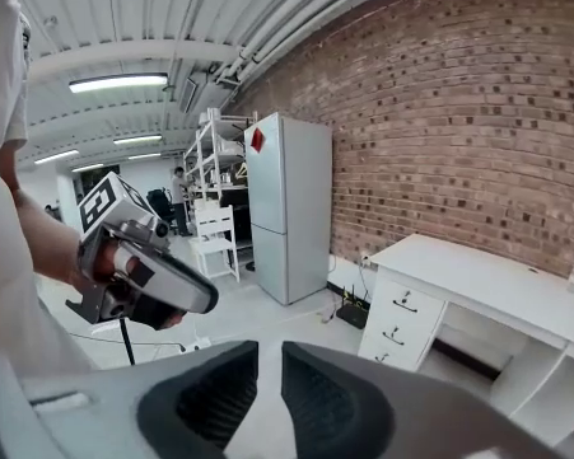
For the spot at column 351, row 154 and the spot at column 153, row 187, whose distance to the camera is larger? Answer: The spot at column 153, row 187
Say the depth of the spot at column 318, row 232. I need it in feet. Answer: 5.5ft
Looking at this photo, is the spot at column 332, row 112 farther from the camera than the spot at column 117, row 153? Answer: No
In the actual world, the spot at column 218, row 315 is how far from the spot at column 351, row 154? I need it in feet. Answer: 5.8ft
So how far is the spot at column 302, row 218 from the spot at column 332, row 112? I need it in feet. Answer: 3.3ft
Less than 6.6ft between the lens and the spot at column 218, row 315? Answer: Yes
